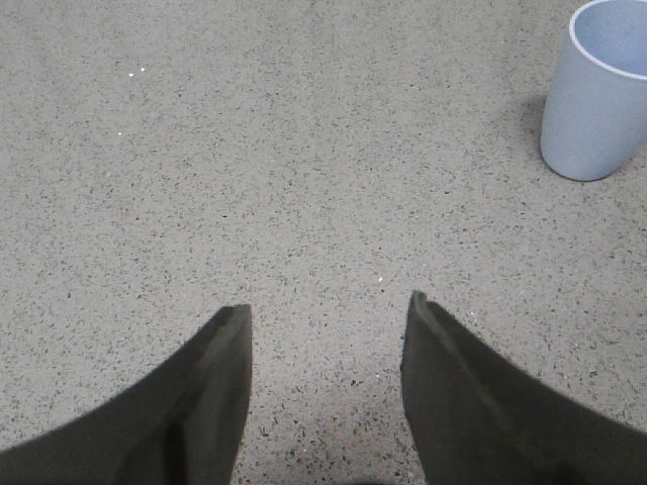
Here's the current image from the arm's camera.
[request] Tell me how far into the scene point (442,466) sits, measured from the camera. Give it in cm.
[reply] Maybe 9.3 cm.
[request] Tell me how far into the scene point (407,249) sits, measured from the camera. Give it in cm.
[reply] Maybe 34.0 cm.
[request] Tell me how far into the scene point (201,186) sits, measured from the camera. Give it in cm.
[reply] Maybe 38.2 cm.
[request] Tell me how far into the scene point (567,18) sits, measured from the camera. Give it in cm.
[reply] Maybe 46.8 cm.
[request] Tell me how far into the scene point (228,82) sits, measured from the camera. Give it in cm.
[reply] Maybe 44.7 cm.
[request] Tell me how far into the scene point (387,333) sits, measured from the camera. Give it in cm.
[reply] Maybe 30.7 cm.
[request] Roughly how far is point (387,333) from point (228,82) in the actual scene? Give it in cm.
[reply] Straight line: 27.0 cm.
